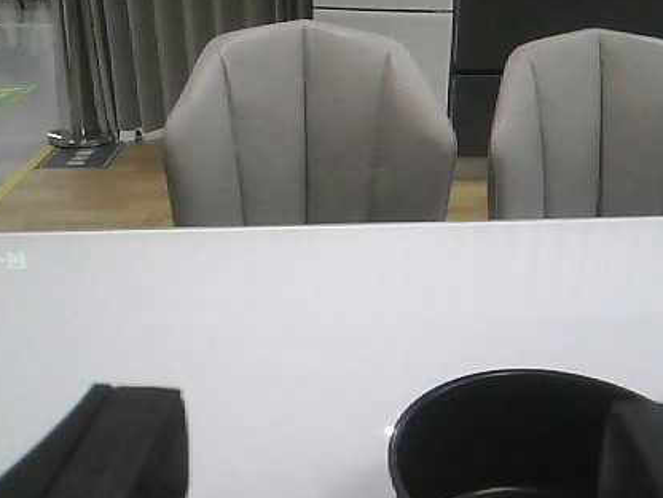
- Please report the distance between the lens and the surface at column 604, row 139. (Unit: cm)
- Around 137 centimeters
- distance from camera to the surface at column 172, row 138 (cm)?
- Around 124 centimeters
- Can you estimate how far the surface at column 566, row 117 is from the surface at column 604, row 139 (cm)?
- Around 9 centimeters
